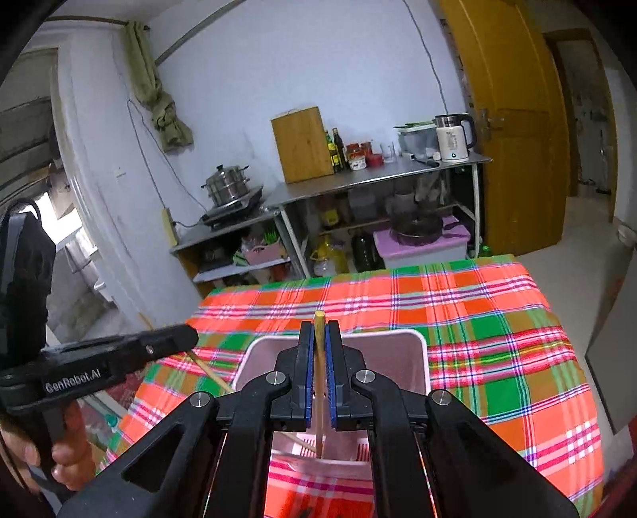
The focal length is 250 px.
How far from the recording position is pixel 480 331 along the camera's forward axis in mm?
272

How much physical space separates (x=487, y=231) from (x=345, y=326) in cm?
131.9

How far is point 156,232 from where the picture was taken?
1.195m

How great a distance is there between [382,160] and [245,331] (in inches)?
49.26

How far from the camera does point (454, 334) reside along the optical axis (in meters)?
0.289

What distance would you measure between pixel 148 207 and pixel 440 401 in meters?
1.522

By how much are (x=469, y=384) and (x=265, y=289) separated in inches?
18.04

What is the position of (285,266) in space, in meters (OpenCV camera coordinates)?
(-0.196, -0.007, 1.541)

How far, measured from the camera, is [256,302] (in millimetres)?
529

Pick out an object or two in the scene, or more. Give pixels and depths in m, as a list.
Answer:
- bin [422, 359]: 0.152 m

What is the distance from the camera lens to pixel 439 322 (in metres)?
0.321

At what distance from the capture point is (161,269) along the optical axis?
122.6 centimetres

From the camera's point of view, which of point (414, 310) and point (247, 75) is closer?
point (414, 310)

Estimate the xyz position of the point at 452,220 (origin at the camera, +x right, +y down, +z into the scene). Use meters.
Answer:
(0.784, -0.274, 1.248)

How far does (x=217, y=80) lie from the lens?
3.845ft

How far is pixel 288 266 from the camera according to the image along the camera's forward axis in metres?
1.532

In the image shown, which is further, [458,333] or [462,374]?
[458,333]

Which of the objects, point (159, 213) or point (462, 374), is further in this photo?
point (159, 213)
